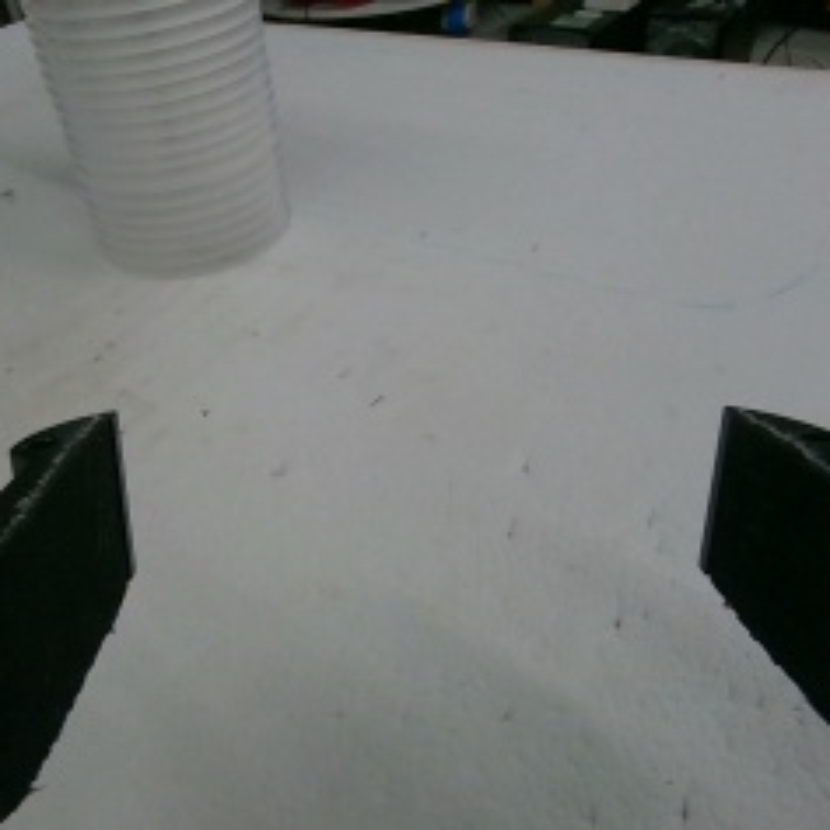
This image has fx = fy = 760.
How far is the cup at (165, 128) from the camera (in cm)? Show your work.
Physical span: about 6.9 cm
Edges: (67, 145), (278, 109)
Span in pixels = sqrt((278 - 67)^2 + (145 - 109)^2) = 214 px
Distance = focal length * physical span / span in pixels = 760 * 6.9 / 214 = 24.5 cm
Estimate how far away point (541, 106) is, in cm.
33.4
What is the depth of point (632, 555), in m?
0.150
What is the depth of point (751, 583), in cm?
8.5
